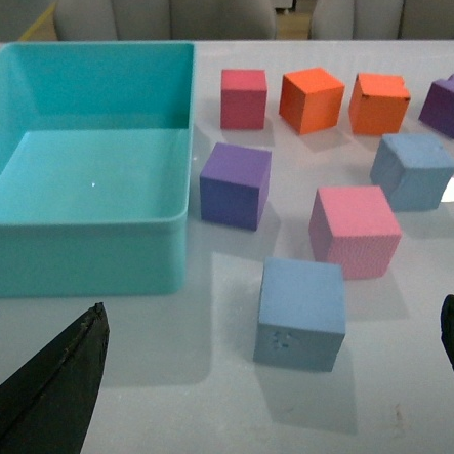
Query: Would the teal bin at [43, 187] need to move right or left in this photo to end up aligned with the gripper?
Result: right
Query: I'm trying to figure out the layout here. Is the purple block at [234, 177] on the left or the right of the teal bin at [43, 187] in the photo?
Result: right
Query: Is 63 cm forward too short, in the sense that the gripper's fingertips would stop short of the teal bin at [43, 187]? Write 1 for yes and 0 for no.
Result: 0
